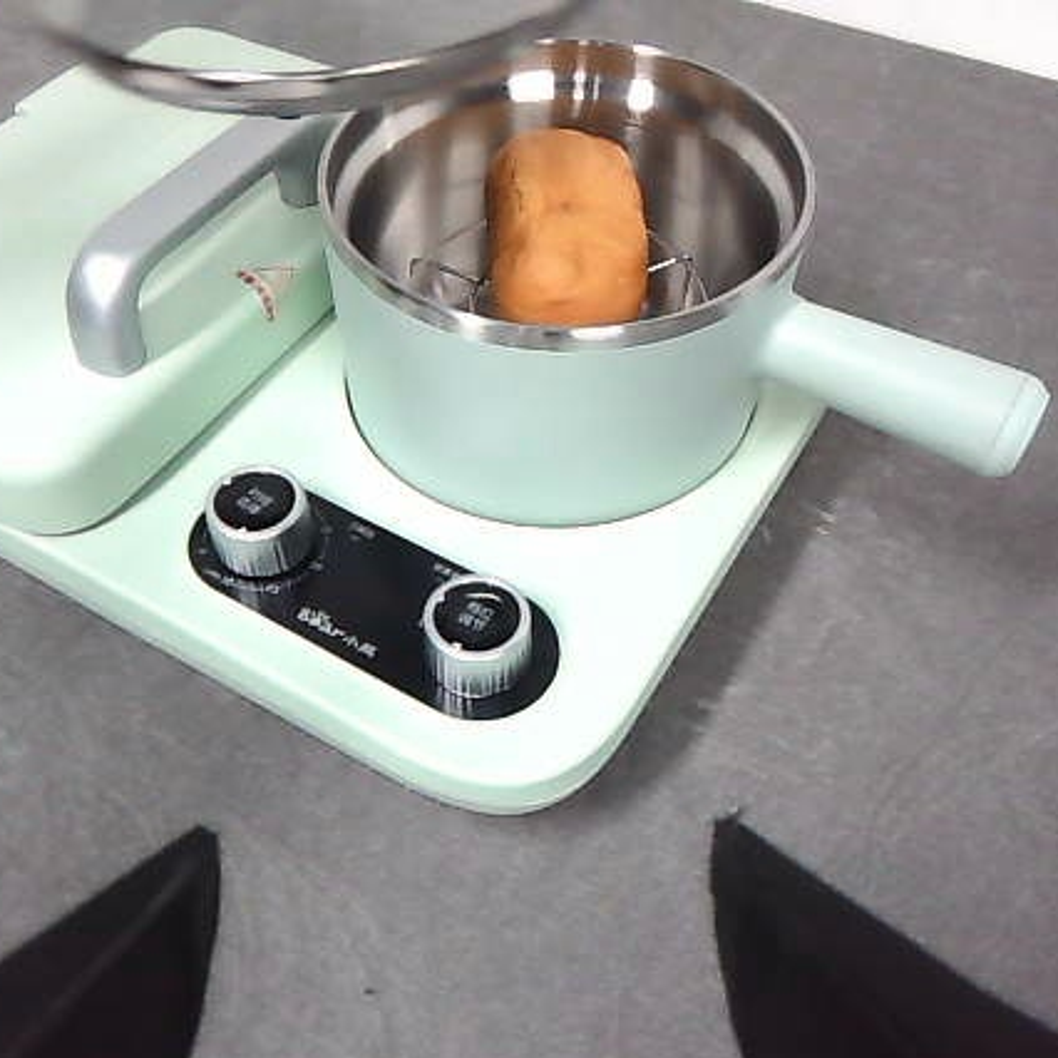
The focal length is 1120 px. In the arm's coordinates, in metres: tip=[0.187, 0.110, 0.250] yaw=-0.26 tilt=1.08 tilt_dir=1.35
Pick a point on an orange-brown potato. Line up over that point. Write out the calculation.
Orange-brown potato: pixel (569, 224)
Going straight down, the gripper lands: below the image
Offset right in the image: about 0.027 m
Offset up in the image: about 0.257 m
Image right, in the arm's axes = (cos(yaw), sin(yaw)) = (cos(-0.26), sin(-0.26)) = (0.966, -0.257)
Image up, in the arm's axes = (-sin(yaw), cos(yaw)) = (0.257, 0.966)
Move = offset right * image right + offset up * image up = 0.027 * (0.966, -0.257) + 0.257 * (0.257, 0.966) = (0.092, 0.241) m
Goal = tip + move = (0.187, 0.110) + (0.092, 0.241) = (0.279, 0.351) m
Length of the move = sqrt(0.092^2 + 0.241^2) = 0.258 m
Lined up before moving (within 0.02 m)? 0.258 >= 0.02, so no
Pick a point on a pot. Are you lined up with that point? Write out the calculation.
Pot: pixel (565, 373)
Going straight down, the gripper lands: below the image
Offset right in the image: about 0.023 m
Offset up in the image: about 0.202 m
Image right, in the arm's axes = (cos(yaw), sin(yaw)) = (cos(-0.26), sin(-0.26)) = (0.966, -0.257)
Image up, in the arm's axes = (-sin(yaw), cos(yaw)) = (0.257, 0.966)
Move = offset right * image right + offset up * image up = 0.023 * (0.966, -0.257) + 0.202 * (0.257, 0.966) = (0.074, 0.189) m
Goal = tip + move = (0.187, 0.110) + (0.074, 0.189) = (0.261, 0.299) m
Length of the move = sqrt(0.074^2 + 0.189^2) = 0.203 m
Lined up (within 0.02 m)? 0.203 >= 0.02, so no
